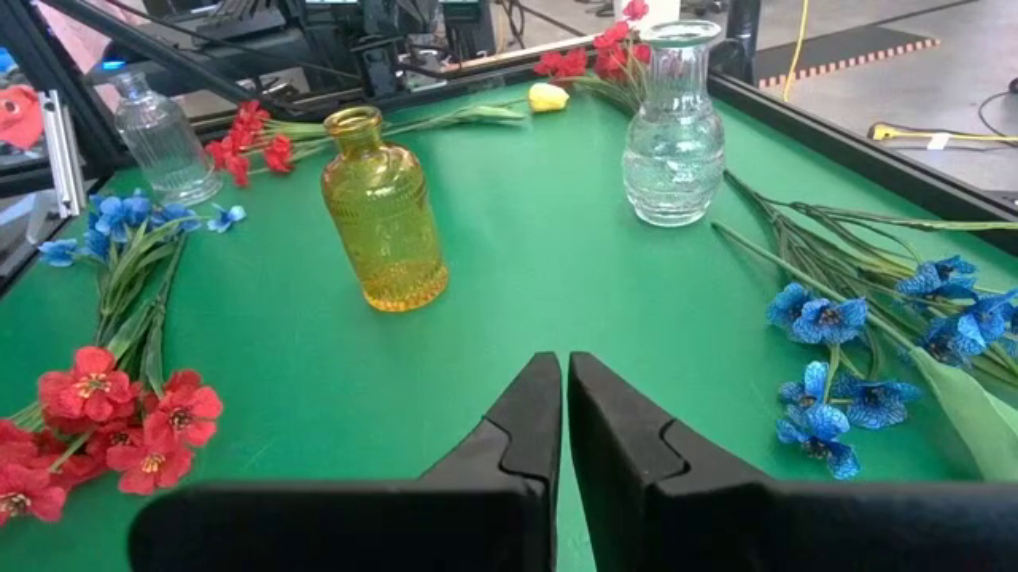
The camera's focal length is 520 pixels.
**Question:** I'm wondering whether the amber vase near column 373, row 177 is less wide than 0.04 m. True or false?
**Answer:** false

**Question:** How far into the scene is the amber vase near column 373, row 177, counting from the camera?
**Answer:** I'd say 11.9 in.

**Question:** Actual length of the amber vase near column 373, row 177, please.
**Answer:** That's around 5.2 in.

